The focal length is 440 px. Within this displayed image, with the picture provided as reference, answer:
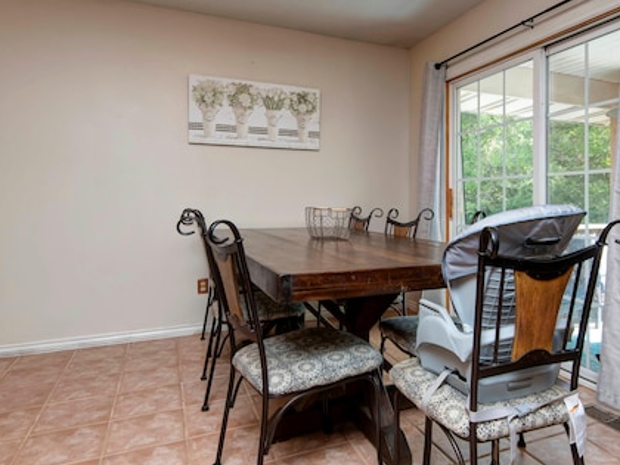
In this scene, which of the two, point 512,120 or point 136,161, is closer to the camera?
point 512,120

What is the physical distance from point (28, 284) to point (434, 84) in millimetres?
3228

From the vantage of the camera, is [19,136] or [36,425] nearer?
[36,425]

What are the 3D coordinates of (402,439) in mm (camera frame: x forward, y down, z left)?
(1720, 803, -369)

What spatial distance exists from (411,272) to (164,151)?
2.56m

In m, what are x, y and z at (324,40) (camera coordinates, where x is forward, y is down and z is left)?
(3.68, -1.66, -0.13)

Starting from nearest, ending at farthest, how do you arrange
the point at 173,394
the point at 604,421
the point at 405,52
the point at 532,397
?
the point at 532,397
the point at 604,421
the point at 173,394
the point at 405,52

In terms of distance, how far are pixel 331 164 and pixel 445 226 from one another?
1.10m

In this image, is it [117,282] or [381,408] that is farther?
[117,282]

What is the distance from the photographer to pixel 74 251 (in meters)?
3.26

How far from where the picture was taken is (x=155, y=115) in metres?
3.34

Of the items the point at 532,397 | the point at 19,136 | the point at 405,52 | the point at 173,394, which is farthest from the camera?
the point at 405,52

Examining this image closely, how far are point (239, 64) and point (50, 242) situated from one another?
184 cm

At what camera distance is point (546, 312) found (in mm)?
1106

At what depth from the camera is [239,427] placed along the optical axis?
2.02m

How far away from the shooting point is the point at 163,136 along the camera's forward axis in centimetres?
336

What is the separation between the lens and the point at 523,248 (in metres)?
1.13

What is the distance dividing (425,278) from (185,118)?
2616 millimetres

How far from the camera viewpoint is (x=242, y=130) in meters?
3.50

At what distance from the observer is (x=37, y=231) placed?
319 cm

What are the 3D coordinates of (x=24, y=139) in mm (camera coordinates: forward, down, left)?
(3132, -626, 1849)

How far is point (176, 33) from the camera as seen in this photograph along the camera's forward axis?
335 cm

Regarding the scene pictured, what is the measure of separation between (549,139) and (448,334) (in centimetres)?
182
